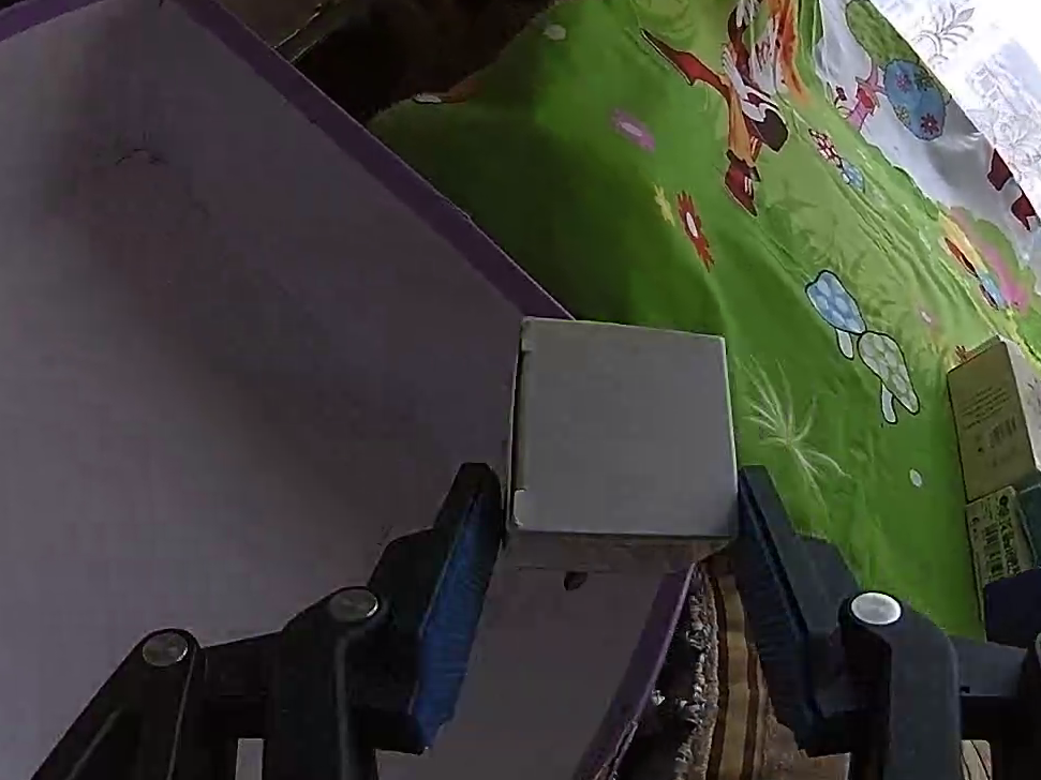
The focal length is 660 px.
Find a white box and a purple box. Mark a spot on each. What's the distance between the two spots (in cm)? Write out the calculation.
White box: at (619, 437), depth ≈ 11.1 cm
Purple box: at (85, 316), depth ≈ 22.0 cm
Offset in the image plane ≈ 22.9 cm
Depth offset = 22.0 - 11.1 = 10.9 cm
Total distance = √(offset in the image plane² + depth offset²) = √(22.9² + 10.9²) = 25.4 cm
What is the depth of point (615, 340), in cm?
12.1
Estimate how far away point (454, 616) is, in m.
0.082
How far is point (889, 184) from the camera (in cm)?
54.6
